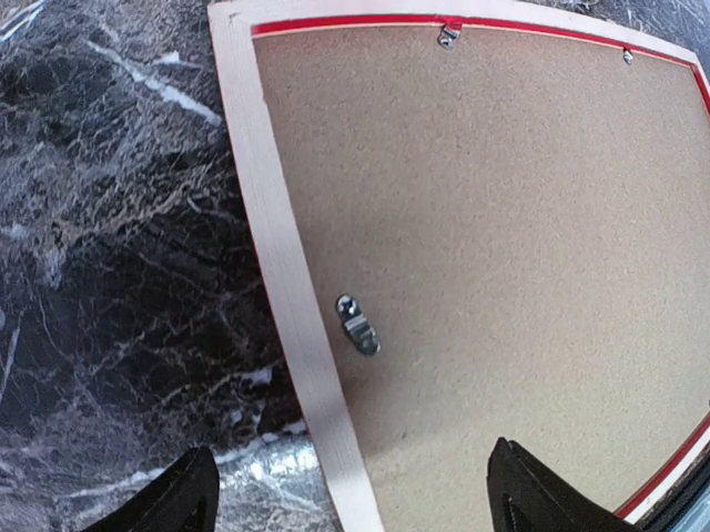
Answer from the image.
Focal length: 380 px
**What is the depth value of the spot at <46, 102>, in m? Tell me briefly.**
About 0.121 meters.

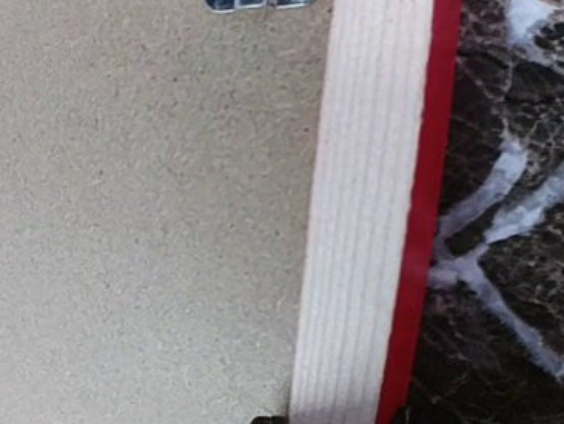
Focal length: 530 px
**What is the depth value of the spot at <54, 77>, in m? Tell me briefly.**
About 0.124 meters.

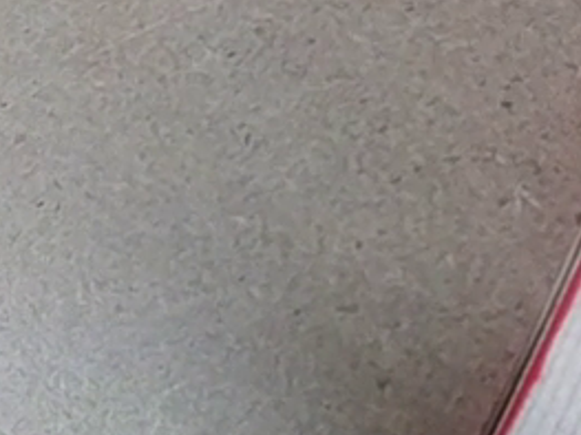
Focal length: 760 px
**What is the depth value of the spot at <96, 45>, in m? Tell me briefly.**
About 0.099 meters.

